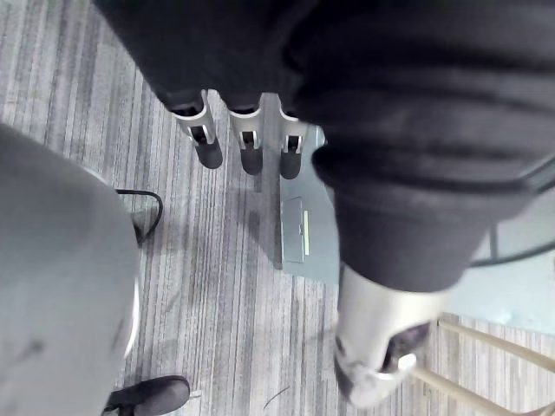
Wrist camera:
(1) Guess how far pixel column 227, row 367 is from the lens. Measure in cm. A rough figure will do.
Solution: 61 centimetres
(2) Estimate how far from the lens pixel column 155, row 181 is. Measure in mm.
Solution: 556 millimetres
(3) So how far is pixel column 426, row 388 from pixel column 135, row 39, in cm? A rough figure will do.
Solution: 116 centimetres
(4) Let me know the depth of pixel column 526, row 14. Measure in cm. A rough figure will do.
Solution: 4 centimetres
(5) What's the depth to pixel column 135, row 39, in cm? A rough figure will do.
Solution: 6 centimetres
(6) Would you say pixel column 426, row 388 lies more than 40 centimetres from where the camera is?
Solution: yes
